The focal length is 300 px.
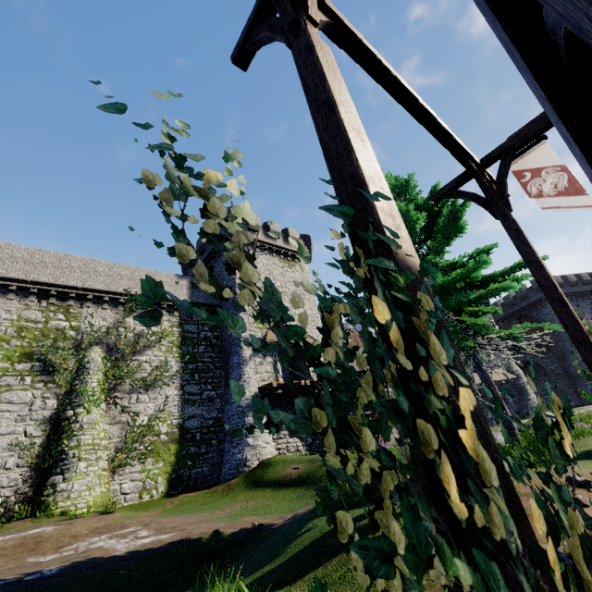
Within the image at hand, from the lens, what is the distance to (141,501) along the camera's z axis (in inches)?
706

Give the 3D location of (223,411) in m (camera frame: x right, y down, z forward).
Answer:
(-5.75, 9.11, 23.42)

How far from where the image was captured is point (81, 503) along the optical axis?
15.4 meters

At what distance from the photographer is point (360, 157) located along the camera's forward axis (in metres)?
2.10

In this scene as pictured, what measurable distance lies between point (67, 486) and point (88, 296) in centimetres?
1158

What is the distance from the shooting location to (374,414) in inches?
1053

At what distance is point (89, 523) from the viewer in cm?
1246

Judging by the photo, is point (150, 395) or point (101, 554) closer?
point (101, 554)

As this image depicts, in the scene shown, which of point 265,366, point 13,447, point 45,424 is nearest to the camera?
point 13,447

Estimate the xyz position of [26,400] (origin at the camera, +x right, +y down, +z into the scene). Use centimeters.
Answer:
(-1533, 592, 1683)

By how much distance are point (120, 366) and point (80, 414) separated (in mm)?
3632

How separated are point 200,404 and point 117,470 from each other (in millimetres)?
6235

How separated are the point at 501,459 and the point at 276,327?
99 centimetres

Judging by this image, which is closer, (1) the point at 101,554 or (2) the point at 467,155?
(2) the point at 467,155

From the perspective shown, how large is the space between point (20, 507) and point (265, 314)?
2198 centimetres

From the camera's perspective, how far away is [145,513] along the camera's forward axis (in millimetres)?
15758

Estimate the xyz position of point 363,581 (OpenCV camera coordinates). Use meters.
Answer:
(0.21, 0.89, 0.92)

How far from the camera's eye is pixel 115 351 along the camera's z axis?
20625mm

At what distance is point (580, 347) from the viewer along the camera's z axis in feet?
17.9

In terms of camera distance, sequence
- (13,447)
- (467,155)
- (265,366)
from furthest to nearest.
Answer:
(265,366) → (13,447) → (467,155)

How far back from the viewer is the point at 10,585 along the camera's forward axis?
22.0 ft

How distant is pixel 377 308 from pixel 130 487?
75.6 ft

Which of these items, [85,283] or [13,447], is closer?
[13,447]
